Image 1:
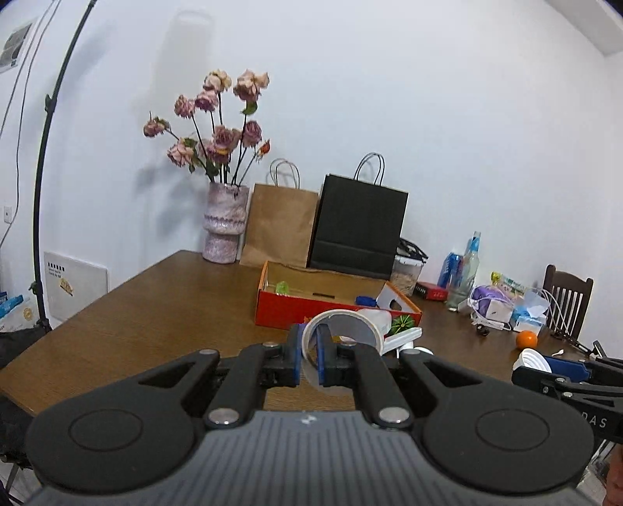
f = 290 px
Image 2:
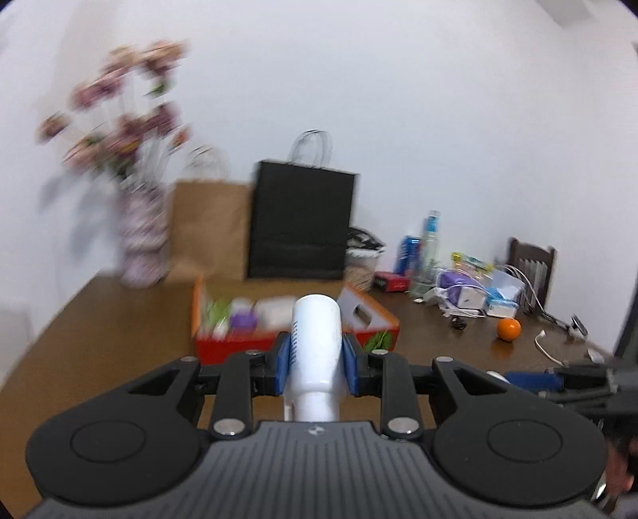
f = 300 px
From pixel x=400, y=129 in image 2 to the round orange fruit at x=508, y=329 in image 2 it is sixty-seven centimetres.
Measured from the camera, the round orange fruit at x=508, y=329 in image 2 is sixty centimetres away.
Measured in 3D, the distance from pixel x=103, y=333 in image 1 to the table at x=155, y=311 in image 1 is twelve centimetres.
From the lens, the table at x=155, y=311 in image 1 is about forty-seven centimetres away.
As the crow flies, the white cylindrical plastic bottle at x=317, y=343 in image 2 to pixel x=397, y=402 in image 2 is seven centimetres.
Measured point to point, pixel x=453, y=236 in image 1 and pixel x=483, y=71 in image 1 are seventy centimetres apart.
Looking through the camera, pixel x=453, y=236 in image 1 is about ninety-seven centimetres away.
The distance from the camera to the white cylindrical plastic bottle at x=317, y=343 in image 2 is thirteen centimetres.
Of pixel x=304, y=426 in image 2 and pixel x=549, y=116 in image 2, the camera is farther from pixel x=549, y=116 in image 2.
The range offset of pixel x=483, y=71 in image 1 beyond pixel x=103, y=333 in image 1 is forty-six centimetres.
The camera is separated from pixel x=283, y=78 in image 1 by eighty-three centimetres.
